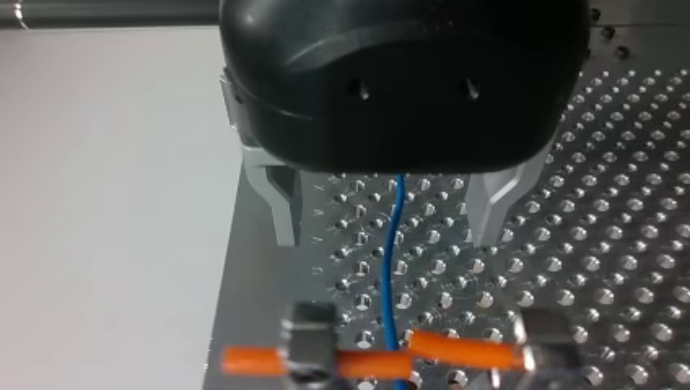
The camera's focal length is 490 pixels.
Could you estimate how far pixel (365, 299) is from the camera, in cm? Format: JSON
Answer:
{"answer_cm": 24.8}
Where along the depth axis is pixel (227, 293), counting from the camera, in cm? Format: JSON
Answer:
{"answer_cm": 24.9}
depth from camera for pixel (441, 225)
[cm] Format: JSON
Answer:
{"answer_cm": 27.9}
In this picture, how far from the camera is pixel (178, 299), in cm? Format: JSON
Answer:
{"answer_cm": 25.0}
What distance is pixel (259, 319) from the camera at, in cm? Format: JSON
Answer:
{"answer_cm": 23.9}
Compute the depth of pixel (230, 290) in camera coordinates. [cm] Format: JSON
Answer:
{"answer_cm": 25.0}
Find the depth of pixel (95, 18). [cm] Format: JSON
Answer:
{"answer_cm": 50.1}
